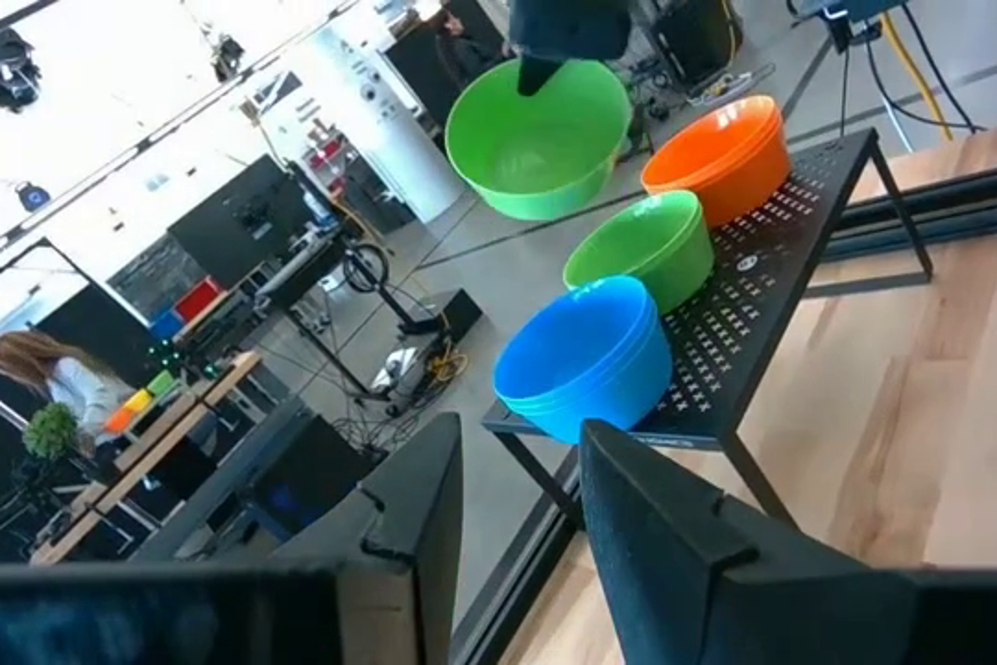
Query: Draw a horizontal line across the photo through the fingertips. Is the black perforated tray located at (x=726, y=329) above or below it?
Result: above
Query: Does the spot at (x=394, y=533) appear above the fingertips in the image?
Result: no
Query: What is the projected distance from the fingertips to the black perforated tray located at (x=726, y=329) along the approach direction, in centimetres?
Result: 27.5 centimetres
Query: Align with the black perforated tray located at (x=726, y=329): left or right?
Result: right
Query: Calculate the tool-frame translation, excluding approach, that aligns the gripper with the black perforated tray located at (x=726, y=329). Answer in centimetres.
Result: right: 15.7 centimetres / down: 7.4 centimetres
